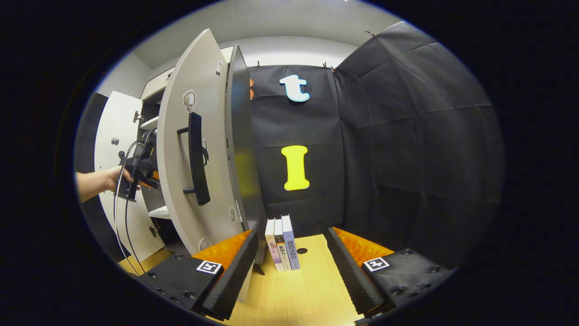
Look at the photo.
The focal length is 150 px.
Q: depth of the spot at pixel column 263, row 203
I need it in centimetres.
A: I'd estimate 85.4 cm.
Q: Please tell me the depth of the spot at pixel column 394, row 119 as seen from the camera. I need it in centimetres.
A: About 52.9 cm.
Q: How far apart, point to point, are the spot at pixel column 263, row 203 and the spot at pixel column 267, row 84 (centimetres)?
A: roughly 90.1 cm
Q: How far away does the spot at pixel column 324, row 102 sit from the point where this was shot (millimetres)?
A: That's 928 mm.
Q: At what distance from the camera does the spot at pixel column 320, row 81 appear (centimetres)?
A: Roughly 92.4 cm.
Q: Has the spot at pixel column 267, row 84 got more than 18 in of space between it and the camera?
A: yes
